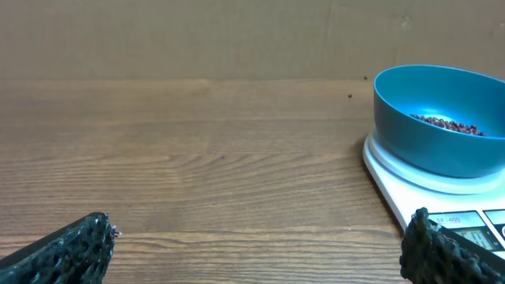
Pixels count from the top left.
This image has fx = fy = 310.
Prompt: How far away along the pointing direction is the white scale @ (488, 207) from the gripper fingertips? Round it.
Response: 16cm

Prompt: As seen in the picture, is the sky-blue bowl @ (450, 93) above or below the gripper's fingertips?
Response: above

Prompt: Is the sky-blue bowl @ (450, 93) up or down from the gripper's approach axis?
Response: down

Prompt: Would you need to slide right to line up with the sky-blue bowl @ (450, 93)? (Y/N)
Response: Y

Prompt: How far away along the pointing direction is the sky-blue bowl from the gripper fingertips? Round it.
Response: 30cm

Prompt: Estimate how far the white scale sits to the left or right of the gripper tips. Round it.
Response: 22cm to the right

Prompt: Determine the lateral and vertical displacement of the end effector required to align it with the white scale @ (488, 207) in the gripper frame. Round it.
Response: 22cm to the right / 13cm down

